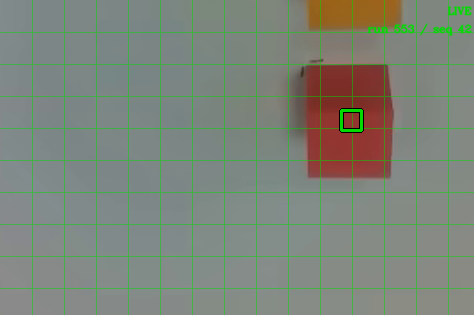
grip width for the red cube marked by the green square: 4.1 centimetres
